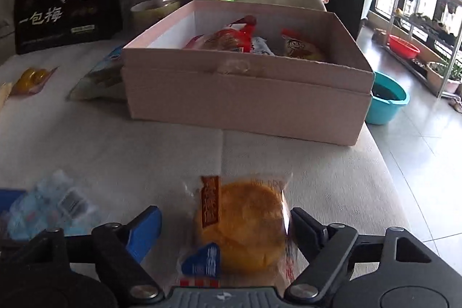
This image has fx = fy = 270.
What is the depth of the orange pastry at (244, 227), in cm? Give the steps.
Physical size ~ 4.1 cm
Endpoints: (197, 227), (286, 227)
Apparent size = 286 - 197 = 89 px
Distance from the camera = focal length * physical size / apparent size = 270 * 4.1 / 89 = 12.4 cm
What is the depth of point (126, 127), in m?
0.234
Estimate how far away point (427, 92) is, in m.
1.599
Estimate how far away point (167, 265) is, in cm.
13.9
